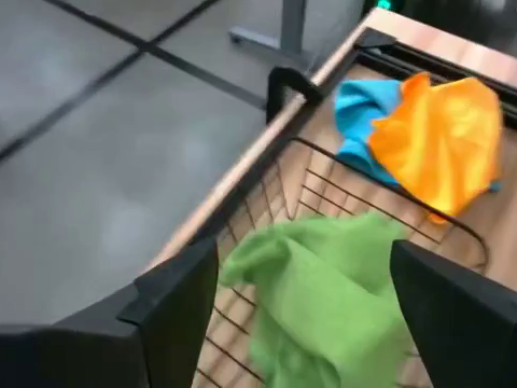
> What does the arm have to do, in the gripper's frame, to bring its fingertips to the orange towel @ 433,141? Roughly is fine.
It's 20 centimetres to the right, 3 centimetres down and 36 centimetres forward in the gripper's frame.
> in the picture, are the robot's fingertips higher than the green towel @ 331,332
Yes.
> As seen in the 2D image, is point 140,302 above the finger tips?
No.
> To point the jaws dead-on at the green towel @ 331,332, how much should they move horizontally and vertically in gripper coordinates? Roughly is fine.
In the gripper's own frame, pointing the fingers straight at the green towel @ 331,332 calls for a shift of 3 centimetres to the right and 13 centimetres down.
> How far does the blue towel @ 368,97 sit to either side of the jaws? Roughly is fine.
Something like 12 centimetres to the right.
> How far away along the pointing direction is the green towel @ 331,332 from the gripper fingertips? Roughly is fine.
12 centimetres ahead.
